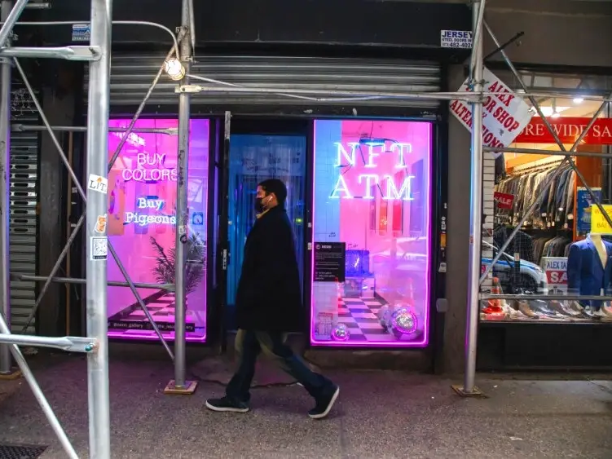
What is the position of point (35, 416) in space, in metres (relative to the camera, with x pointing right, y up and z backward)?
(-2.29, -1.58, -3.87)

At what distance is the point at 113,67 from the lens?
17.6ft

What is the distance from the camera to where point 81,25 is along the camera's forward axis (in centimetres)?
485

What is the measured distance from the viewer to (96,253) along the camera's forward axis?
2.34 meters

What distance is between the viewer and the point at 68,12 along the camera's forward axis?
503 centimetres

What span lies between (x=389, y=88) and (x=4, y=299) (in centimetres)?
464

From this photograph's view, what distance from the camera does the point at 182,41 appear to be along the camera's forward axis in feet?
13.7

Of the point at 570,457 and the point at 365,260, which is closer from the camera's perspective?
the point at 570,457

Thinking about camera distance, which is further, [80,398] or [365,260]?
[365,260]

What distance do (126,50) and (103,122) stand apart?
134 inches

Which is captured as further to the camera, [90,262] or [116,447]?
[116,447]

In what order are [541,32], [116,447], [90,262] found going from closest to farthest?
[90,262] < [116,447] < [541,32]

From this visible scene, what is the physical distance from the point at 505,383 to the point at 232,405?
2.93 meters

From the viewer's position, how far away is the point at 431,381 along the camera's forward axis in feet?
16.5

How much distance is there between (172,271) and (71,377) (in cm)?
155

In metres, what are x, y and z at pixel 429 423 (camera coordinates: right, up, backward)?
(1.04, -1.64, -3.98)

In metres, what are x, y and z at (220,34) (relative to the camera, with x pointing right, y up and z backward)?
(-0.91, 2.06, -4.91)

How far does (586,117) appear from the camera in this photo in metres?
5.67

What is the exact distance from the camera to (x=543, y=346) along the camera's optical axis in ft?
17.7

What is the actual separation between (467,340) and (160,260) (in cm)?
356

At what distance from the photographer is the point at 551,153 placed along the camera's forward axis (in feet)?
14.9

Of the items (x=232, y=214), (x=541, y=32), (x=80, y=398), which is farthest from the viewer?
(x=232, y=214)

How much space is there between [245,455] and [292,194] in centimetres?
375
